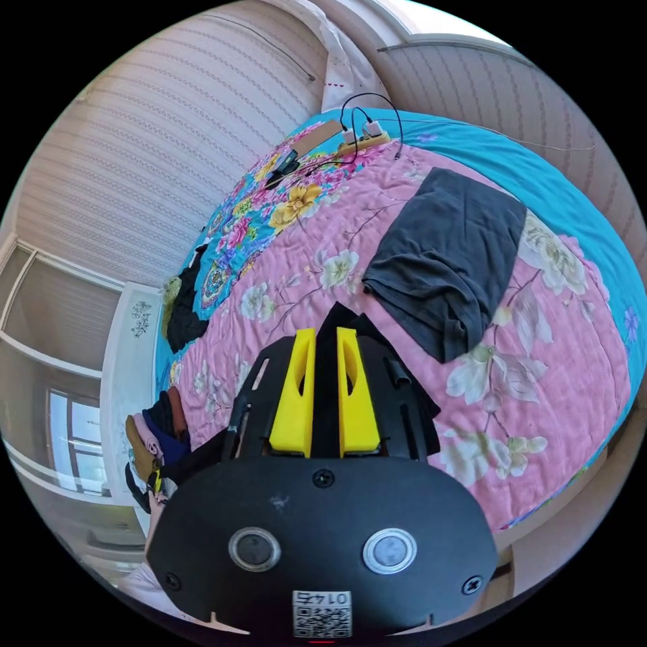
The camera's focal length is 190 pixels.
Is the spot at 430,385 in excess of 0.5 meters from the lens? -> Nope.
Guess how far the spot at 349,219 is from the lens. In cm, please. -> 42.0 centimeters.
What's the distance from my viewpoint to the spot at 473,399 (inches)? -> 8.2 inches.
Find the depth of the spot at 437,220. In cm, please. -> 27.4 centimeters.
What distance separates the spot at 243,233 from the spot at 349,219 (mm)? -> 616 millimeters.
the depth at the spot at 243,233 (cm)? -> 79.4 centimeters.
